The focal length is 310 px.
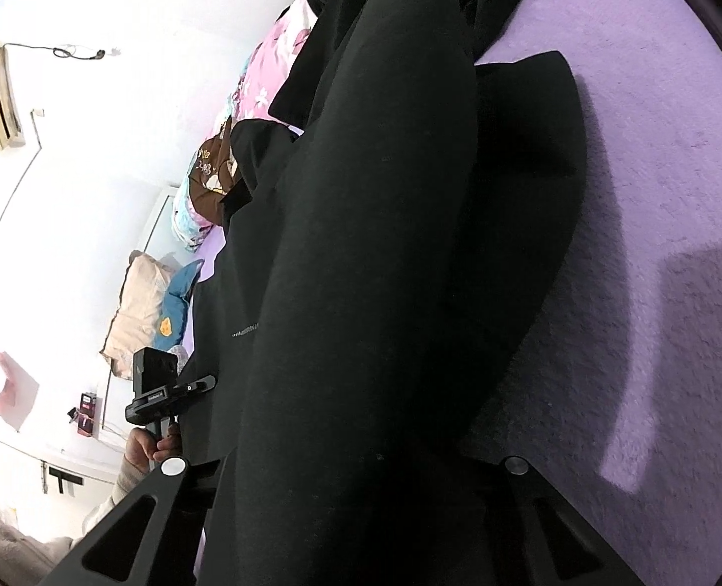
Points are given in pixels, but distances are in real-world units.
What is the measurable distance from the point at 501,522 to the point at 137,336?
159.7 centimetres

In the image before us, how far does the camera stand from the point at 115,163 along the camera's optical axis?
1313 millimetres

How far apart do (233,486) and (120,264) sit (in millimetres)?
1863

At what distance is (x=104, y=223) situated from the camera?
1310mm

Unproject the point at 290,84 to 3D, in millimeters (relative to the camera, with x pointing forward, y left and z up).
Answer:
(382, 102, 321)

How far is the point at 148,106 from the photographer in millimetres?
981

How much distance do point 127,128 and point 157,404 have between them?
5.143ft

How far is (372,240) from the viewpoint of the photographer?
0.204 feet

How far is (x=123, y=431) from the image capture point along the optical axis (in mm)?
1087

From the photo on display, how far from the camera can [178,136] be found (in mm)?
1185

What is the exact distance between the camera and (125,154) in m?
1.257

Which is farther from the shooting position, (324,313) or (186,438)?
(186,438)

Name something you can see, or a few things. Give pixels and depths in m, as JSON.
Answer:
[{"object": "pink floral quilt", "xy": [268, 75], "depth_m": 0.578}, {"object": "beige pillow", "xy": [141, 309], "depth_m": 1.220}]

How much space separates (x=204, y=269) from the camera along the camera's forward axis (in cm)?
105.7

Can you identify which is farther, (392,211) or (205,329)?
(205,329)

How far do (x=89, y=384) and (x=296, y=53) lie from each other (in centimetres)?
172.9

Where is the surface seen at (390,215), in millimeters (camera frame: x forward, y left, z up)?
(63, -6, 16)
